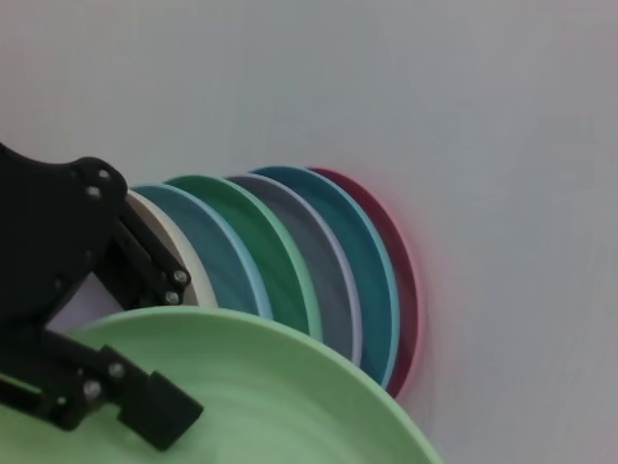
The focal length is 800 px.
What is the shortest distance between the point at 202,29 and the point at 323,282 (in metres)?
0.222

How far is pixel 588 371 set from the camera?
446 mm

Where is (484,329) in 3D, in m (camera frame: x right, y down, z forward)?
(0.104, 0.058, 0.481)

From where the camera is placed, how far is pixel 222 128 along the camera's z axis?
581mm

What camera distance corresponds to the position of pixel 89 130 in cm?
69.1

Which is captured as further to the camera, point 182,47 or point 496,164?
point 182,47

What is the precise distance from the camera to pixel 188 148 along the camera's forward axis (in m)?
0.612

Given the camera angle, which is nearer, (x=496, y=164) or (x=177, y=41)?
(x=496, y=164)

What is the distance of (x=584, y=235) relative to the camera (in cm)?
43.0

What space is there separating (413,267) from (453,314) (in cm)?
3.7

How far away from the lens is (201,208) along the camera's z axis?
424 mm

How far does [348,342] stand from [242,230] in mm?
87

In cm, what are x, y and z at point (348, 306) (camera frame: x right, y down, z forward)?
(2.2, 4.2, 45.1)

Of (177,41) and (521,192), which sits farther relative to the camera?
(177,41)

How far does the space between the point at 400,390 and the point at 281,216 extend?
140mm

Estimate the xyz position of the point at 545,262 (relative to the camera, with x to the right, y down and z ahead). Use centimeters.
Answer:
(13.0, 1.7, 44.7)

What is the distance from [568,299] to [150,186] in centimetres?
23.8

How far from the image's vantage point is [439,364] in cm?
51.1

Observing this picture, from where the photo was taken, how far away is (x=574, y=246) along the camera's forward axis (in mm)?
435

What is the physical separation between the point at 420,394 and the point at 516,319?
0.315 feet

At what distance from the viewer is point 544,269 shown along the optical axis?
0.448 meters
